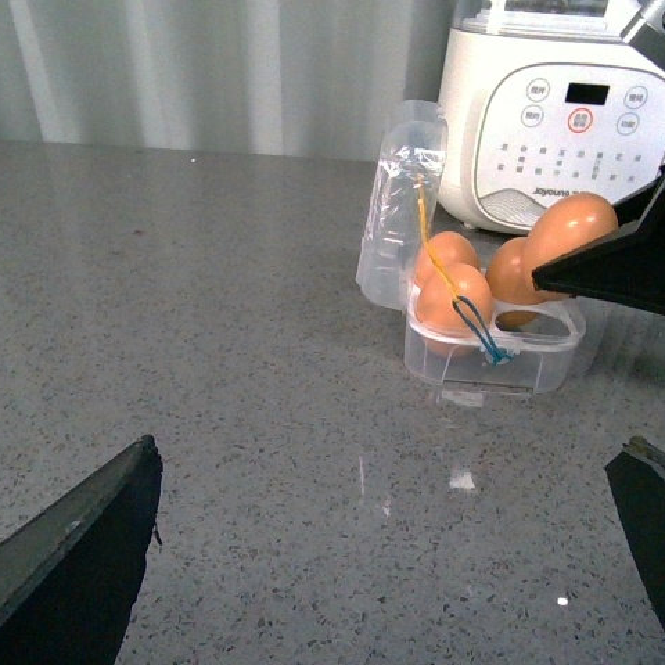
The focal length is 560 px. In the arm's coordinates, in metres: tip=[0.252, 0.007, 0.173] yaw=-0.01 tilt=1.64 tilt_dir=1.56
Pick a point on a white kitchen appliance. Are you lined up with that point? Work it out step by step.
White kitchen appliance: at (556, 111)
Going straight down, the gripper lands: below the picture
Error right in the picture ≈ 0.166 m
Error up in the picture ≈ 0.385 m
Picture right, in the arm's axes = (cos(yaw), sin(yaw)) = (cos(-0.01), sin(-0.01)) = (1.000, -0.010)
Picture up, in the arm's axes = (-sin(yaw), cos(yaw)) = (0.010, 1.000)
Move = error right × picture right + error up × picture up = 0.166 × (1.000, -0.010) + 0.385 × (0.010, 1.000) = (0.170, 0.383) m
Target = tip + move = (0.252, 0.007) + (0.170, 0.383) = (0.422, 0.390) m
Distance to move = √(0.170² + 0.383²) = 0.419 m
Lined up (within 0.02 m)? 0.419 ≥ 0.02, so no
